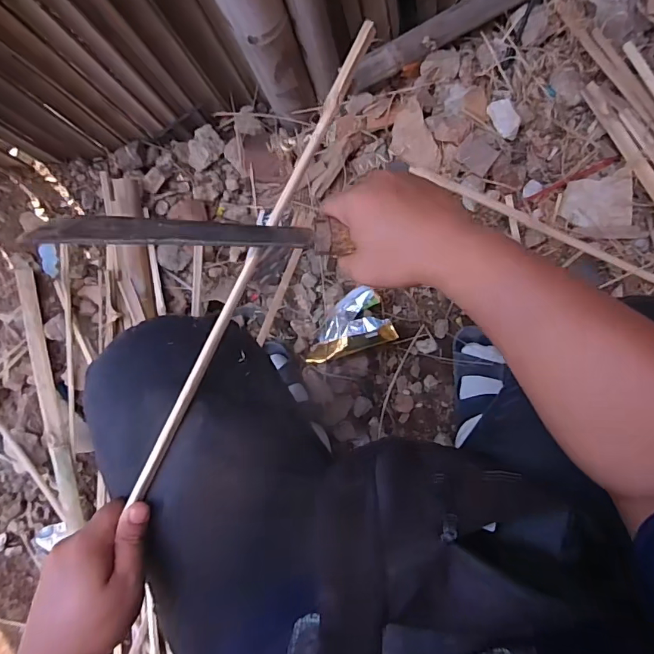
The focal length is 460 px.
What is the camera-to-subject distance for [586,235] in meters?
0.696

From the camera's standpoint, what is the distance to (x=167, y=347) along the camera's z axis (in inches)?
15.74

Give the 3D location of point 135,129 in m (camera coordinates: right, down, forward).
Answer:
(-0.309, -0.320, 0.761)

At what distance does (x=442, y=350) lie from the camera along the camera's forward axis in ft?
2.449

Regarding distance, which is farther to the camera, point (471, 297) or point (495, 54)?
point (495, 54)

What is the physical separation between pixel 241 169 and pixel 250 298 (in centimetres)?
21.3

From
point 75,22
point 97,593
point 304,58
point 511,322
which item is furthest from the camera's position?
point 304,58

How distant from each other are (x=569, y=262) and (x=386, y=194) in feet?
1.649

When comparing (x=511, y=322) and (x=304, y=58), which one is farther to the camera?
(x=304, y=58)

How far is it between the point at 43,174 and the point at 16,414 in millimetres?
408

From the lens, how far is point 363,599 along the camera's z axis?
8.89 inches

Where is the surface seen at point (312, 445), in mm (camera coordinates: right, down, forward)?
(-13, 114, 439)

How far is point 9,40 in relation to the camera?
0.575 meters

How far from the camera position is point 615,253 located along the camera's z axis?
686mm

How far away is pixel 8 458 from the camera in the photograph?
2.697 ft

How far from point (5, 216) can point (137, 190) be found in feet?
0.732

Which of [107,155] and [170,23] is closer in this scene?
[170,23]

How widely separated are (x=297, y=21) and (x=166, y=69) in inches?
8.38

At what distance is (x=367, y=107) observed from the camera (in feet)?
2.383

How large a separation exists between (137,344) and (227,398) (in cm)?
9.1

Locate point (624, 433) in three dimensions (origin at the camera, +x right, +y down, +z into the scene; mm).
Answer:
(179, 64, 264)

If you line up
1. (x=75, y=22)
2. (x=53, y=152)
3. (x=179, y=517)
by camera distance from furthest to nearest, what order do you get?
(x=53, y=152) → (x=75, y=22) → (x=179, y=517)

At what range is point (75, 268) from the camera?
30.38 inches
